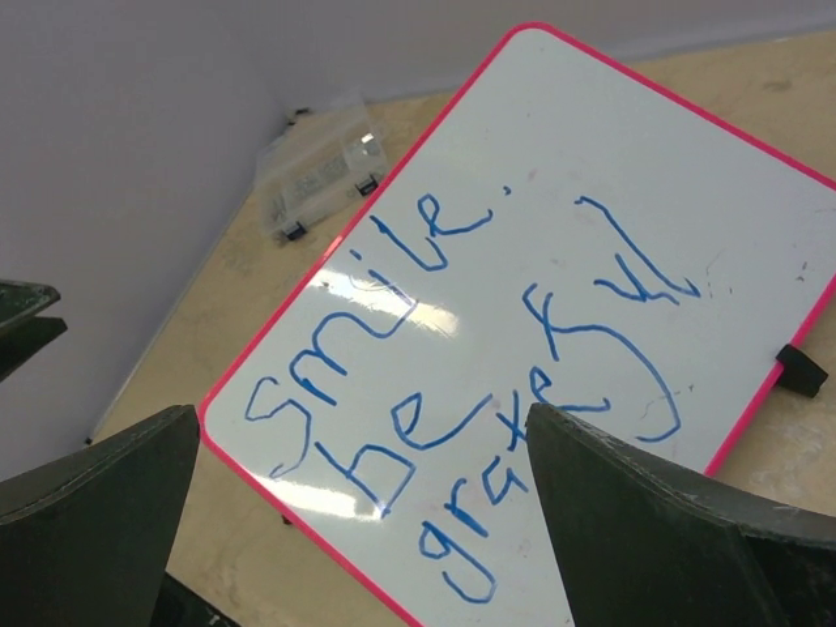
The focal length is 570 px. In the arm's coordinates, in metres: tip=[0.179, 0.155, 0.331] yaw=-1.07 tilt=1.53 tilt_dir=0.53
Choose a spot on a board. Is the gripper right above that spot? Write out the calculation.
Board: pixel (611, 145)
Where the gripper would land: below the image
Gap right in the image ≈ 0.106 m
Gap up in the image ≈ 0.294 m
Image right, in the arm's axes = (cos(yaw), sin(yaw)) = (cos(-1.07), sin(-1.07)) = (0.480, -0.877)
Image up, in the arm's axes = (-sin(yaw), cos(yaw)) = (0.877, 0.480)
Move = gap right × image right + gap up × image up = 0.106 × (0.480, -0.877) + 0.294 × (0.877, 0.480) = (0.309, 0.048) m
Goal = tip + move = (0.179, 0.155) + (0.309, 0.048) = (0.488, 0.203) m
Length of the move = √(0.309² + 0.048²) = 0.313 m
Lined up (within 0.02 m)? 0.313 ≥ 0.02, so no
